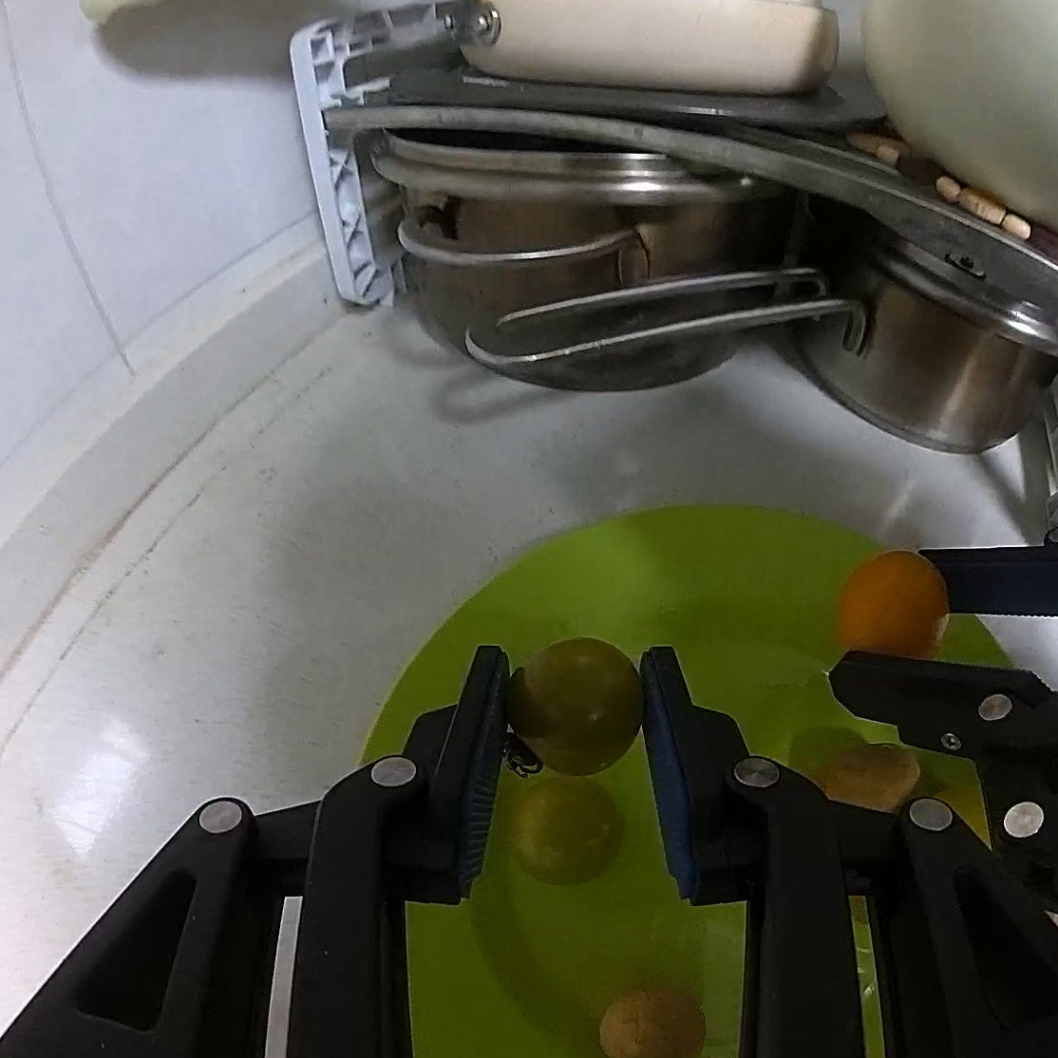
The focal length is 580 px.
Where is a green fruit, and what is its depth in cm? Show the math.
Position in the image: (576, 704)
Edge pixels: (529, 748), (630, 657)
Size in pixels = √((630 - 529)² + (748 - 657)²) = 136 px
True size ≈ 2.7 cm
Depth = focal length × true size / size in pixels = 580 × 2.7 / 136 = 11.5 cm
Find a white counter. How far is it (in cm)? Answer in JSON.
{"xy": [201, 583], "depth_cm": 19.9}
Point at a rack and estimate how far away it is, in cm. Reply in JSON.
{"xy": [353, 184], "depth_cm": 23.6}
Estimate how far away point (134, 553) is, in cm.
20.6
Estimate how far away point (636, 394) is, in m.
0.27
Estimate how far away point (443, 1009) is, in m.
0.10
